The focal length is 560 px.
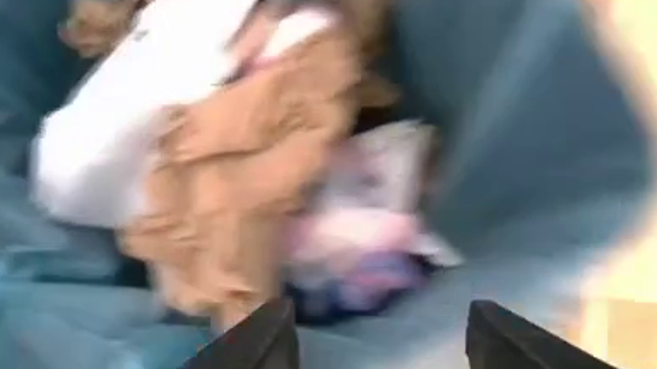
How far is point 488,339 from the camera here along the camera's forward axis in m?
0.091

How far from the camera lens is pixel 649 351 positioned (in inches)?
13.38

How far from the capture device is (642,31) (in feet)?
1.263

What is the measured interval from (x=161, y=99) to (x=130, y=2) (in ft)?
0.133

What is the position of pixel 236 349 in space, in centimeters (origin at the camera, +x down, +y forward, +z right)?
(2.4, 8.0, -1.4)

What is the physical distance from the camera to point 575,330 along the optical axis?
343 millimetres

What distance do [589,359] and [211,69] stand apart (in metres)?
0.154

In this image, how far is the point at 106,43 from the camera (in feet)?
0.661

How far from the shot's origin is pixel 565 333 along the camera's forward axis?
1.127 feet

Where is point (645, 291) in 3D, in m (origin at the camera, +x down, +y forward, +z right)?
(0.069, 0.348, 0.205)

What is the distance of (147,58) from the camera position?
0.194 m

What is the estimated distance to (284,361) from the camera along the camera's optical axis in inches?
3.45

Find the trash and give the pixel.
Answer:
[221, 135]
